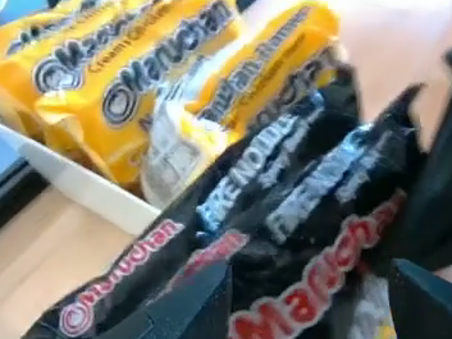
Please report the distance between the lens and the dark packet near (292, 224). No need to be exact. Reply in plain English.
Answer: About 123 millimetres.
how much to move the arm left or right and up or down so it lines up with the dark packet near (292, 224)
No need to be exact. Reply in plain English.
Answer: 4 millimetres left and 7 millimetres up should do it.
